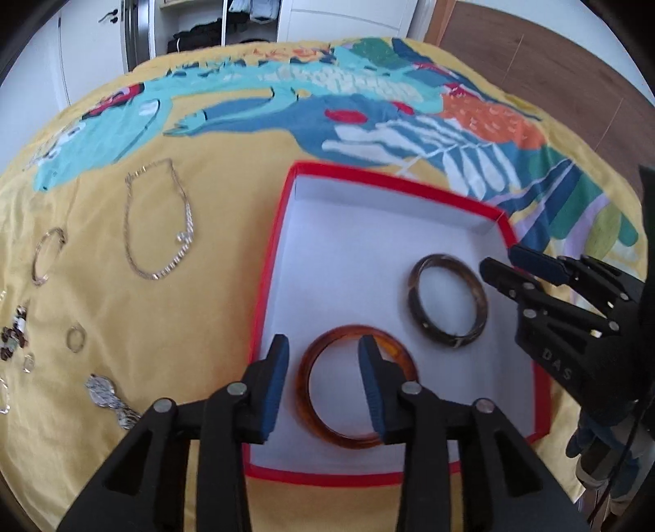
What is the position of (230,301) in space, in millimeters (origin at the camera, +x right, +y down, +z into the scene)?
(-61, 16, 154)

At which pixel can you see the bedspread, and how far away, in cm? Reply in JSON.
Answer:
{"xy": [172, 327], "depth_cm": 13.9}

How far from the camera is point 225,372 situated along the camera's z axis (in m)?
0.132

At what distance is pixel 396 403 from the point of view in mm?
73

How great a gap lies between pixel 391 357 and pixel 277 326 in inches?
2.92

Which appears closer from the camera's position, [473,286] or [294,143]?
[473,286]

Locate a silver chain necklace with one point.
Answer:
(156, 221)

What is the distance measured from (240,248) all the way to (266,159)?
107 mm

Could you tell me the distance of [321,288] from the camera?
16.9 centimetres

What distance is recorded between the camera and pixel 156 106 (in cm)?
29.9

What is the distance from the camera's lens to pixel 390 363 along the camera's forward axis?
92 mm

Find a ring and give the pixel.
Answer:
(76, 340)

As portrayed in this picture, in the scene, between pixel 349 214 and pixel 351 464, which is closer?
pixel 351 464

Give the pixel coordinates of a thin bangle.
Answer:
(47, 254)

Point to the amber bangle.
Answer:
(344, 441)

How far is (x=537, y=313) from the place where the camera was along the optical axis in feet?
0.297

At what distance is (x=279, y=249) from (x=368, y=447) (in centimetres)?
13.5

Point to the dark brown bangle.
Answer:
(416, 303)

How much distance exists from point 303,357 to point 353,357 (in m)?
0.032

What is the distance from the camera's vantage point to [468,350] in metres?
0.160

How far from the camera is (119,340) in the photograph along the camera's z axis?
0.126 meters

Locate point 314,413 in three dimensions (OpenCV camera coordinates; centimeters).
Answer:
(-0.6, 7.5, 12.3)

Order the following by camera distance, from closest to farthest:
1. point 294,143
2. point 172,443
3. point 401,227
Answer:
point 172,443 < point 401,227 < point 294,143
